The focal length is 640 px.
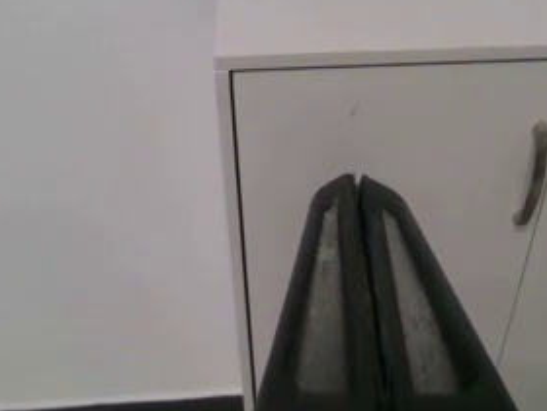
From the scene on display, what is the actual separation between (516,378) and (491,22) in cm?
33.9

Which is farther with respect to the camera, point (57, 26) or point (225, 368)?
point (225, 368)

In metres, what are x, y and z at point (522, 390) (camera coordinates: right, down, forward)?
(0.239, 0.177, 0.600)

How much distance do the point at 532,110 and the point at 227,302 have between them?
51.9 cm

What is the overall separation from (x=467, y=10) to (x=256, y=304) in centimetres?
26.0

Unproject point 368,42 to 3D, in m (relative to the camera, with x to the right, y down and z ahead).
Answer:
(0.058, -0.100, 0.395)

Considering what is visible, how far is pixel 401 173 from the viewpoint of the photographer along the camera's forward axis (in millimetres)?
439

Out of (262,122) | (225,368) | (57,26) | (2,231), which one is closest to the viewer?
(262,122)

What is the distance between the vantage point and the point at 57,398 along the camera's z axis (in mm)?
931

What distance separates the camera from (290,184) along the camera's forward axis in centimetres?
43.4

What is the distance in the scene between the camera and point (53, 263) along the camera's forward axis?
79.2cm

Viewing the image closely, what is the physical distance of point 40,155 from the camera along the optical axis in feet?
2.315

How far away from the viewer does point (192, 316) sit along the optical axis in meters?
0.859

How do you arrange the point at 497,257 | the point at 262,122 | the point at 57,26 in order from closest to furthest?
the point at 262,122 < the point at 497,257 < the point at 57,26

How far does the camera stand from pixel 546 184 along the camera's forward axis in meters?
0.459

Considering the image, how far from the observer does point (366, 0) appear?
460mm

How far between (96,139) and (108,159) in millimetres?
26

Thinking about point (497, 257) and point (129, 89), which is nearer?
point (497, 257)

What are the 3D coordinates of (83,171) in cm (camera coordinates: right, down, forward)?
(-20.8, -3.7, 71.9)

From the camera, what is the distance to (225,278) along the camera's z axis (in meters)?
0.821

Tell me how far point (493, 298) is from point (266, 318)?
189 mm

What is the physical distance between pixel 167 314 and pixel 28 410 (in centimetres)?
27.4

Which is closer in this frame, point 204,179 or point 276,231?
point 276,231
